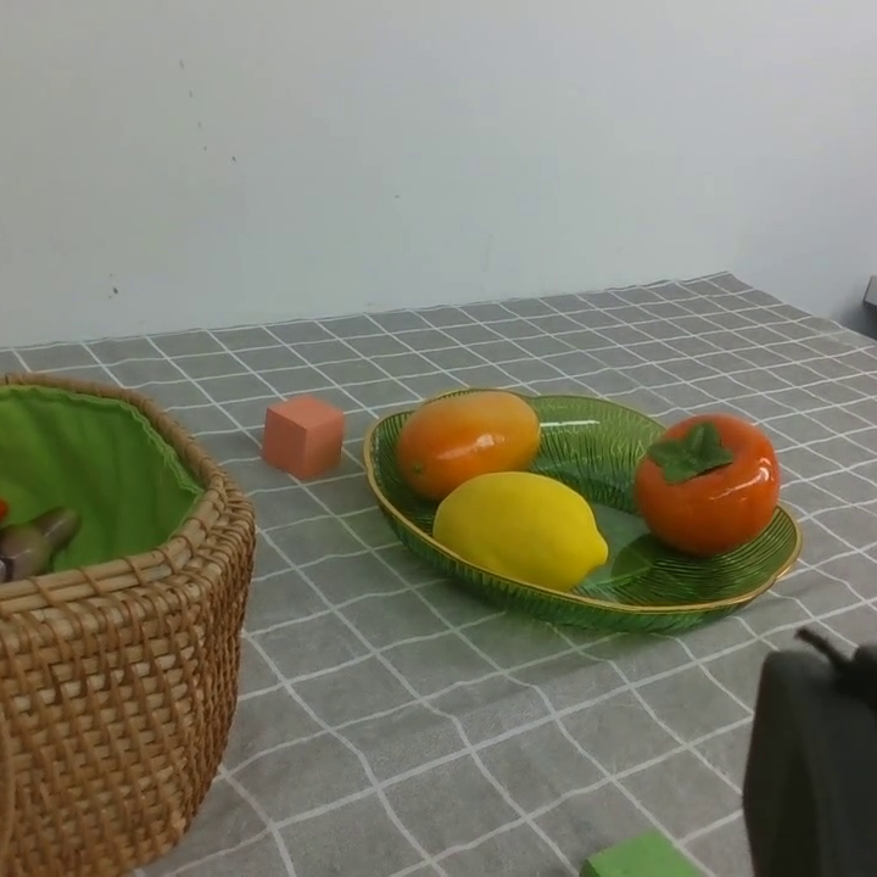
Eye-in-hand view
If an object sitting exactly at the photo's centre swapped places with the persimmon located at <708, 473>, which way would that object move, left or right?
right
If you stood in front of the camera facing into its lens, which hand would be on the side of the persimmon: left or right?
left
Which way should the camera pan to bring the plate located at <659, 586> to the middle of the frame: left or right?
right
